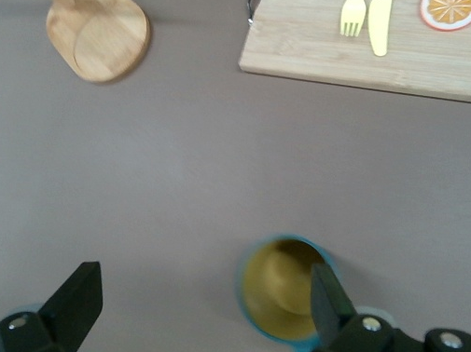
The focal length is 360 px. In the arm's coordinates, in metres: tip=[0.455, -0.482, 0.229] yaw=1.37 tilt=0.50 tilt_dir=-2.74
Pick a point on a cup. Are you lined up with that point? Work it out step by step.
Cup: at (274, 270)
Going straight down, the gripper lands at: (285, 272)
Gap right in the image ≈ -0.011 m
Gap up in the image ≈ 0.003 m
Image right, in the arm's axes = (cos(yaw), sin(yaw)) = (cos(1.37), sin(1.37)) = (0.199, 0.980)
Image up, in the arm's axes = (-sin(yaw), cos(yaw)) = (-0.980, 0.199)
Move = gap right × image right + gap up × image up = -0.011 × (0.199, 0.980) + 0.003 × (-0.980, 0.199) = (-0.005, -0.010) m
Target = tip + move = (0.455, -0.482) + (-0.005, -0.010) = (0.450, -0.492) m
Length of the move = √((-0.005)² + (-0.010)²) = 0.011 m
Lined up (within 0.02 m)? 0.011 < 0.02, so yes
